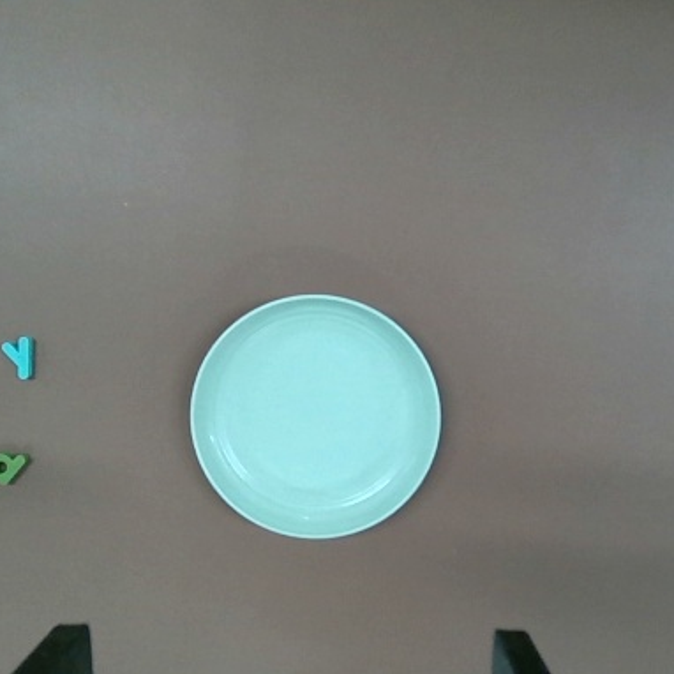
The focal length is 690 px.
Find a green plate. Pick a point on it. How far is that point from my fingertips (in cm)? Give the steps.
Where the fingertips would meet: pixel (298, 644), depth ≈ 16.4 cm
Green plate: pixel (318, 415), depth ≈ 56.2 cm
Forward = object depth − fingertip depth = 56.2 − 16.4 = 39.8 cm
Right of the fingertips ≈ -0.9 cm
Down from the fingertips ≈ -4.4 cm
Distance = √(forward² + right² + down²) = √(39.8² + (-0.9)² + (-4.4)²) = 40.1 cm
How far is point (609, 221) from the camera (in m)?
0.536
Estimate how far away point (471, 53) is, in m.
0.514
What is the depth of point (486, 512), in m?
0.579
